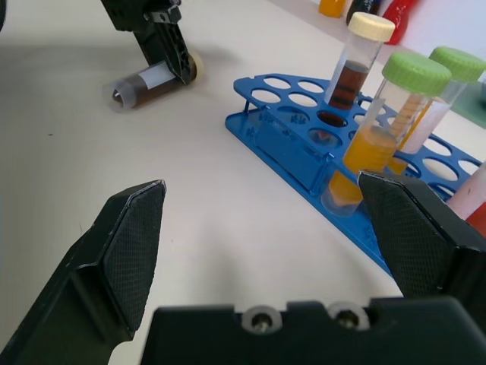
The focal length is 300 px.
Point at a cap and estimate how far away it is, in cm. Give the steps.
Position in the image: (418, 74)
Edge pixels: (388, 60), (445, 87)
Apparent span = sqrt((445 - 388)**2 + (87 - 60)**2) = 63 px
Physical span ~ 3.3 cm
Distance from the camera = focal length * physical span / apparent span = 300 * 3.3 / 63 = 15.7 cm
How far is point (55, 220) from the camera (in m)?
0.18
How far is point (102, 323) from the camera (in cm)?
6.3
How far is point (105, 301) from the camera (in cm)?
6.4
